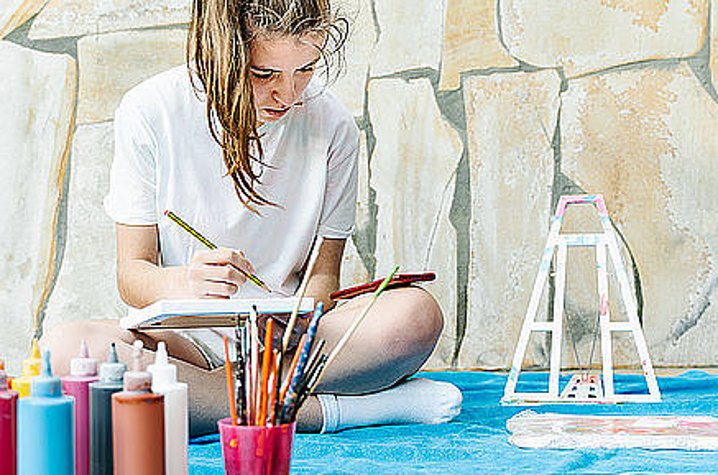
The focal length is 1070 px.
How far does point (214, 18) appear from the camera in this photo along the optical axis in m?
1.48

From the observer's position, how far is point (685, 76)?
2.39 metres

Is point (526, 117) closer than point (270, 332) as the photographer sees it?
No

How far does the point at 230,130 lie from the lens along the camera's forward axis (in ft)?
5.00

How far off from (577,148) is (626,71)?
0.68 feet

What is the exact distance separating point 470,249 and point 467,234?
33 millimetres

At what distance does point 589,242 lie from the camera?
74.2 inches

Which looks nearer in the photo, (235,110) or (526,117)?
(235,110)

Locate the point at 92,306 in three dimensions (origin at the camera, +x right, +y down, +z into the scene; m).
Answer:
(-0.58, 0.15, 2.35)

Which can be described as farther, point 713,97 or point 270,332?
point 713,97

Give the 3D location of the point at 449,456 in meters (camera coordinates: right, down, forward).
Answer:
(0.11, 0.28, 1.37)

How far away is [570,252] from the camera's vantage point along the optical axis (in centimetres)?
237

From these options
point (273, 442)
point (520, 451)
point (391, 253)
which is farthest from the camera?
point (391, 253)

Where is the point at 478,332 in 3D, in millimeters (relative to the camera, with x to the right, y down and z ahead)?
(265, 210, 2374)

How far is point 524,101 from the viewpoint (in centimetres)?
238

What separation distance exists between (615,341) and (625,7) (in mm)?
745

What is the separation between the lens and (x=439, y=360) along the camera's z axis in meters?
2.39

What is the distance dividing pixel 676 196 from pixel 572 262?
28 centimetres

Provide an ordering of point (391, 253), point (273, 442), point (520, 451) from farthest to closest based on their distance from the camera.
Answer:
point (391, 253) > point (520, 451) > point (273, 442)

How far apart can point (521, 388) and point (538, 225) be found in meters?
0.47

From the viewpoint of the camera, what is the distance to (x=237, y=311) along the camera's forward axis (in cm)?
125

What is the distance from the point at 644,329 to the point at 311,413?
1.10 m

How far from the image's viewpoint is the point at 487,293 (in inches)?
93.3
